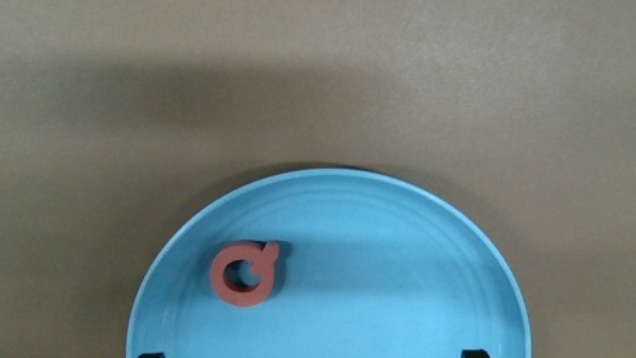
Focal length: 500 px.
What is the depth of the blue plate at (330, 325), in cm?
23.8
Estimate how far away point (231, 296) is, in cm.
24.6
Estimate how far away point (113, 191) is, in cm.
24.7
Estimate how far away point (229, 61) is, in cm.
23.7
